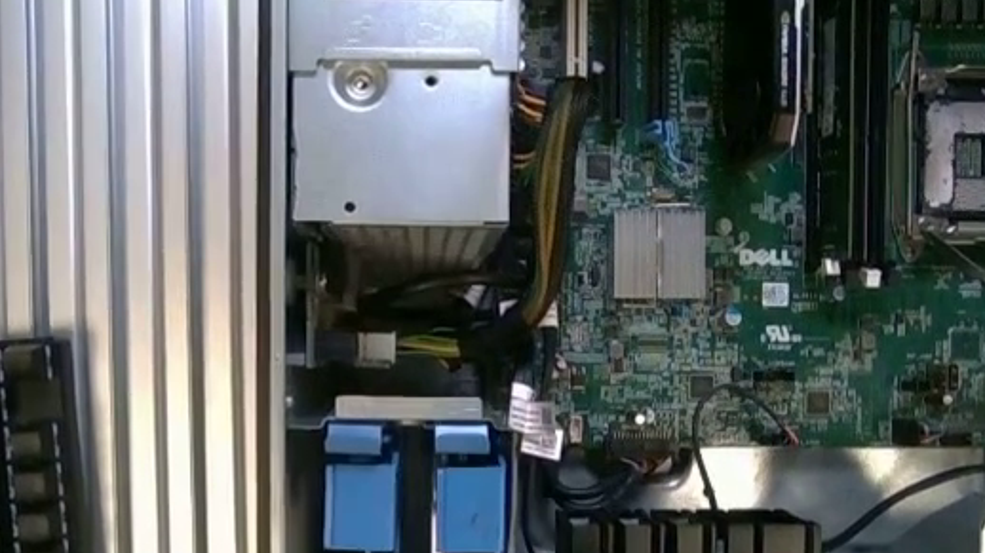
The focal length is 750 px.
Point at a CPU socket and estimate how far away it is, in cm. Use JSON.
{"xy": [972, 137], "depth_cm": 36.3}
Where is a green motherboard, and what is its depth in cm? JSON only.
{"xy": [696, 289], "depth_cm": 35.6}
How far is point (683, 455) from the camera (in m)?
0.379
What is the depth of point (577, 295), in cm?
36.5
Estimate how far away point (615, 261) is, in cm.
35.7
